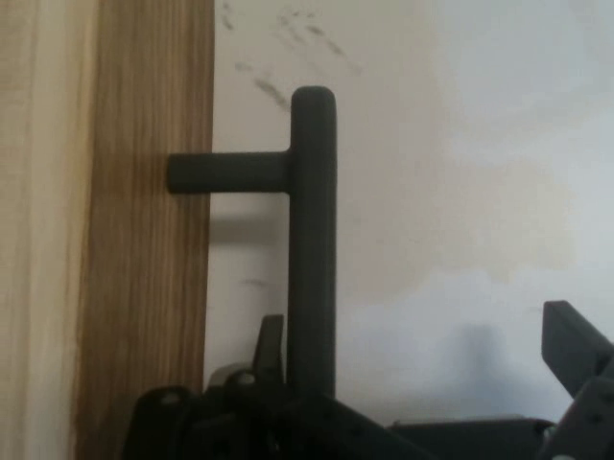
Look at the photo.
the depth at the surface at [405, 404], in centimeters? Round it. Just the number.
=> 24
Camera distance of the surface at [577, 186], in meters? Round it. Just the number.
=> 0.24
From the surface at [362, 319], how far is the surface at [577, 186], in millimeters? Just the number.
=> 104
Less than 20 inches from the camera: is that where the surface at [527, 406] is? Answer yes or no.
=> Yes.
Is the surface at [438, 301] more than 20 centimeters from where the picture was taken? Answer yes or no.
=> Yes.
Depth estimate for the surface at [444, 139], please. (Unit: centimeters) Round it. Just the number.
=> 25
